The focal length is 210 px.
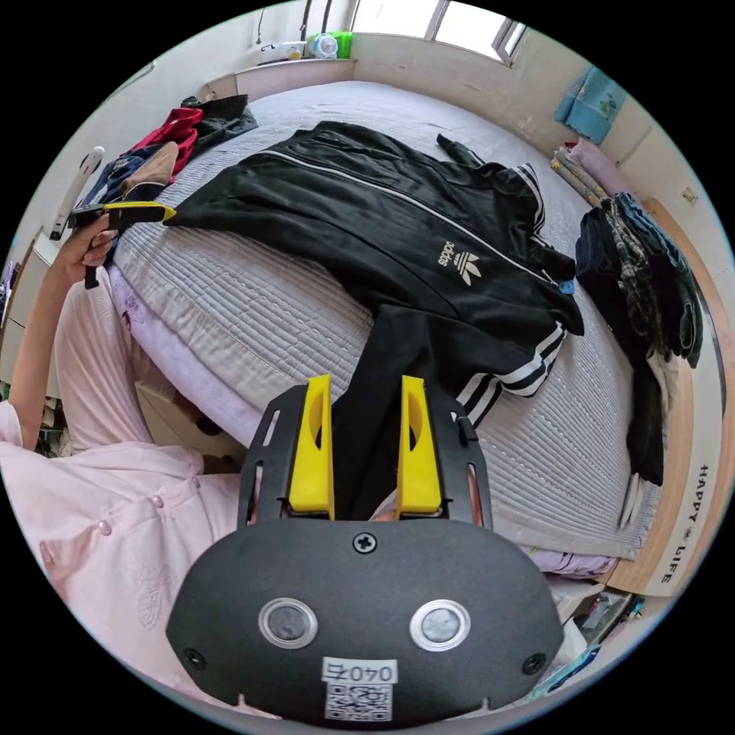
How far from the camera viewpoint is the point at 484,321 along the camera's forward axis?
0.698ft

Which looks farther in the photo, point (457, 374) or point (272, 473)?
point (457, 374)

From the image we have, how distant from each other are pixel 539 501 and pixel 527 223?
450 mm

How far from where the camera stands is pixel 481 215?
0.27 m

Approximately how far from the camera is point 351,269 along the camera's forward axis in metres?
0.20

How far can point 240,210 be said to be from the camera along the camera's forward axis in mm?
204

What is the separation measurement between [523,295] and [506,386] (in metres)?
0.14

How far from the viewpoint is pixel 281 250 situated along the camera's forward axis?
213 millimetres

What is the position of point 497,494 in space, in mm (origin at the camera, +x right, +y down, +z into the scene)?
(146, 132, 195)

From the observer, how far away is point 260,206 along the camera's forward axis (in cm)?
21.0

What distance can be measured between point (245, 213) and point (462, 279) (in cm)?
29.0

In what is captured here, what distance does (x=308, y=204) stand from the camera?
21.9 cm

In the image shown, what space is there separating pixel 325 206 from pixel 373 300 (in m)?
0.16

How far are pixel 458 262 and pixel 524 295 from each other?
10.5 centimetres

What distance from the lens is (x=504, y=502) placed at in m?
0.20

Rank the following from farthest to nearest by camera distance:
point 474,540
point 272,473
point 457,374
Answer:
1. point 457,374
2. point 272,473
3. point 474,540

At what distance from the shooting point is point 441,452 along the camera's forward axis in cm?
7.5

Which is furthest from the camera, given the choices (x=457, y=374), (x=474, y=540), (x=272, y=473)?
(x=457, y=374)

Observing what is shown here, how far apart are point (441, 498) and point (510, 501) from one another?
0.23 meters

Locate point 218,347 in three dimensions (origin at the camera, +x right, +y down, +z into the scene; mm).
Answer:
(-157, -32, 192)

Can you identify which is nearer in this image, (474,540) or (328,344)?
(474,540)

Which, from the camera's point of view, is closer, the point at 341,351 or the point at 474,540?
the point at 474,540

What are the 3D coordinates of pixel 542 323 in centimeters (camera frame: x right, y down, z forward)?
(22.5, -7.0, 21.7)
